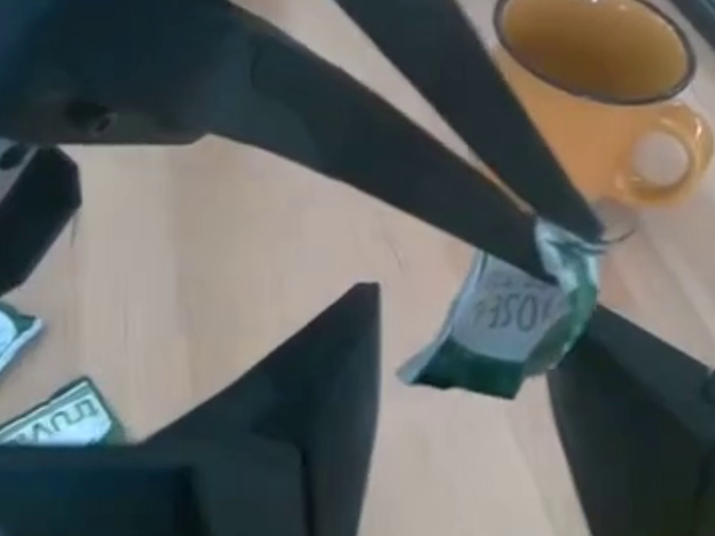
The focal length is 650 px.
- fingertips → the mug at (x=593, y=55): 31.1 cm.
